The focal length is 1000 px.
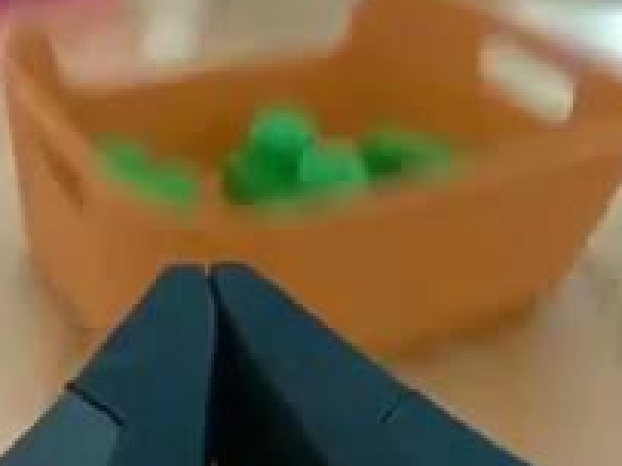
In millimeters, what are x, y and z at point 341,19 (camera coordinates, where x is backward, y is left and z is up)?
(-587, -16, 125)

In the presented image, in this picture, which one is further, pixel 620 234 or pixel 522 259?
pixel 620 234

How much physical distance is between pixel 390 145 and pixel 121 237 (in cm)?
15.2

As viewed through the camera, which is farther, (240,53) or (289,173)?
(240,53)

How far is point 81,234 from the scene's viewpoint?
277 millimetres

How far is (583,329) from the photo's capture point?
37.3cm

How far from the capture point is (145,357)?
82mm

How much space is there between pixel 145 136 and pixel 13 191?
2.26 inches

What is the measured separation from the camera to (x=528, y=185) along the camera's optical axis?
30.5 centimetres

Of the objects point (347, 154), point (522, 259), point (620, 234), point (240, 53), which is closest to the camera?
point (522, 259)

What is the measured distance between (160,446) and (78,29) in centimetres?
48.8

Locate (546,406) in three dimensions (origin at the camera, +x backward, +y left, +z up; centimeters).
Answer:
(-33.5, -7.1, -5.3)

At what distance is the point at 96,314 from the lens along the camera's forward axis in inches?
11.44

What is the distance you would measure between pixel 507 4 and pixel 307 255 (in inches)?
16.91

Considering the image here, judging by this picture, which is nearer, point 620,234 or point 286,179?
point 286,179

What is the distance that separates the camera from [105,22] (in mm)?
534

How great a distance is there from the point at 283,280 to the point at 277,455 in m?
0.195

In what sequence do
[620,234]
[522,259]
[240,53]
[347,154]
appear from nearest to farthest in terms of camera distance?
1. [522,259]
2. [347,154]
3. [620,234]
4. [240,53]

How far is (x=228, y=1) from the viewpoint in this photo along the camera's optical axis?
1.921 ft

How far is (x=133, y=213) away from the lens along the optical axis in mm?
253

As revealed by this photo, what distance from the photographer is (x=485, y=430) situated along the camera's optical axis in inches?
12.61

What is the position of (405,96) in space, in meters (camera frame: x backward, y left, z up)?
(-0.422, -0.037, 0.057)

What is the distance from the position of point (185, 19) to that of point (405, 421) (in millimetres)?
505
